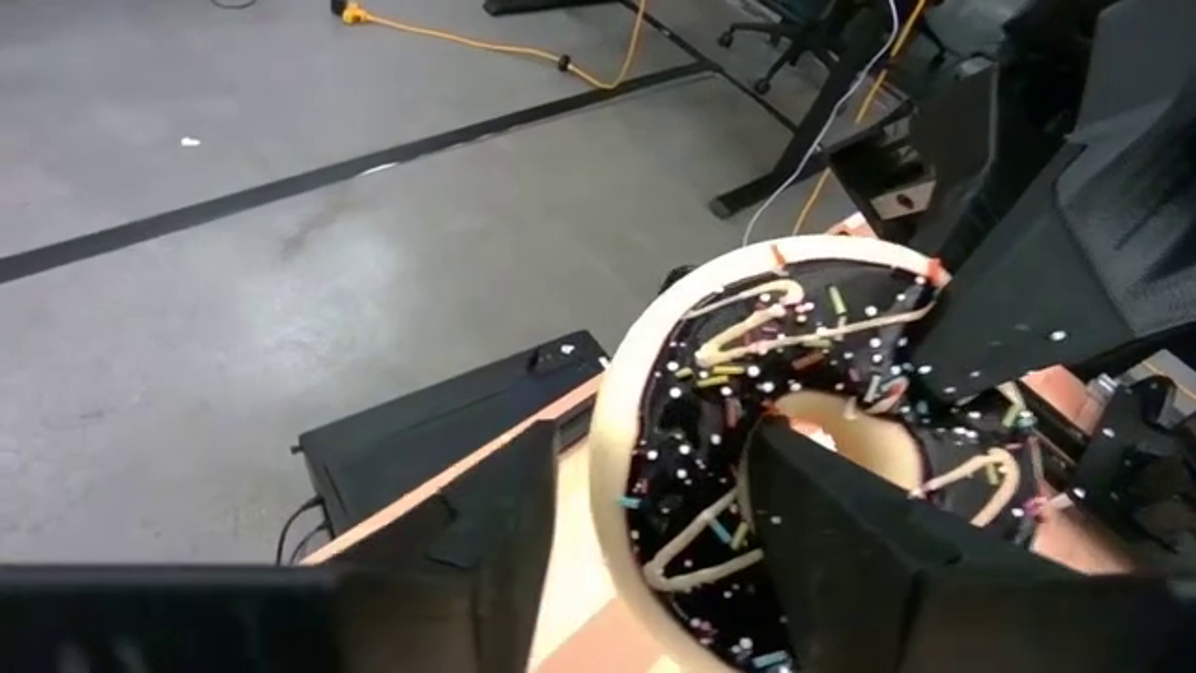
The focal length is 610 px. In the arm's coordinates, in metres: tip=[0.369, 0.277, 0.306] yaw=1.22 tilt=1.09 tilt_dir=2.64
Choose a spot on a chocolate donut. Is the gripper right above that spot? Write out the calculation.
Chocolate donut: at (699, 434)
Going straight down, the gripper lands at: (659, 448)
Offset right in the picture ~ 0.007 m
Offset up in the picture ~ 0.002 m
Picture right, in the arm's axes = (cos(yaw), sin(yaw)) = (cos(1.22), sin(1.22)) = (0.344, 0.939)
Picture up, in the arm's axes = (-sin(yaw), cos(yaw)) = (-0.939, 0.344)
Move = offset right * picture right + offset up * picture up = 0.007 * (0.344, 0.939) + 0.002 * (-0.939, 0.344) = (0.001, 0.007) m
Target = tip + move = (0.369, 0.277) + (0.001, 0.007) = (0.370, 0.284) m
Distance to move = sqrt(0.001**2 + 0.007**2) = 0.007 m
Lined up (within 0.02 m)? 0.007 < 0.02, so yes
